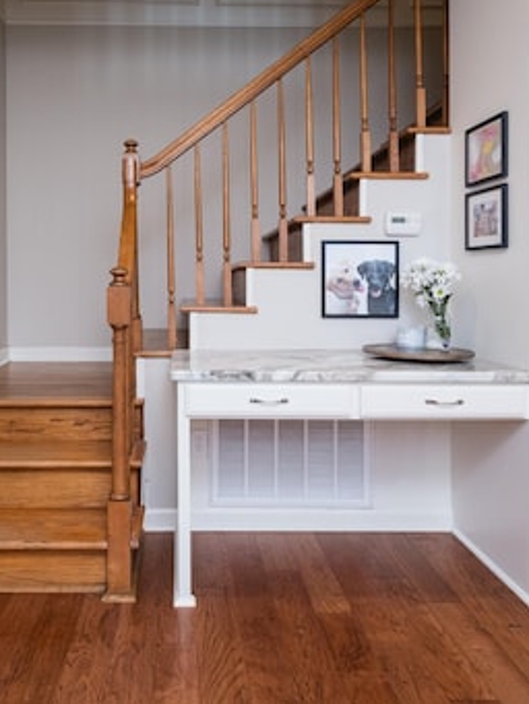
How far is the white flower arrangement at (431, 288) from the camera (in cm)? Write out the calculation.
Opposite edges: (401, 278), (462, 278)
Real size ≈ 24.0 cm
Apparent size = 462 - 401 = 61 px
Focal length ≈ 650 px
Depth = focal length * real size / apparent size = 650 * 24.0 / 61 = 255.7 cm
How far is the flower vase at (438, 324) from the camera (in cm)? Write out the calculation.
Opposite edges: (438, 300), (441, 349)
Real size ≈ 19.5 cm
Apparent size = sqrt((441 - 438)^2 + (349 - 300)^2) = 49 px
Depth = focal length * real size / apparent size = 650 * 19.5 / 49 = 258.7 cm
